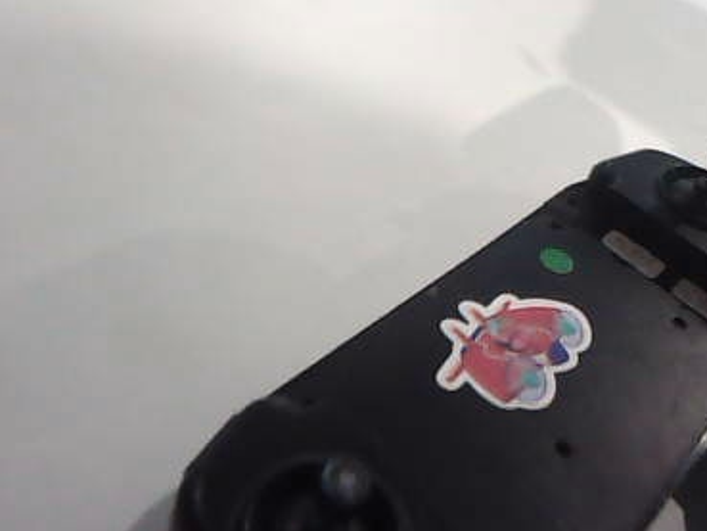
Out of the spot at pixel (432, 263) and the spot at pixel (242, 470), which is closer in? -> It looks like the spot at pixel (242, 470) is nearer.
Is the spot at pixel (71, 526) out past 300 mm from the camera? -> No
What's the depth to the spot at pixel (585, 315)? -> Around 236 mm.
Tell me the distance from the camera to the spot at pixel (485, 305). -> Close to 229 mm.
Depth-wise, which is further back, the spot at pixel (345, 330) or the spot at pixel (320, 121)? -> The spot at pixel (320, 121) is the farther one.
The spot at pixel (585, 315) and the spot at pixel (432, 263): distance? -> Close to 54 mm.
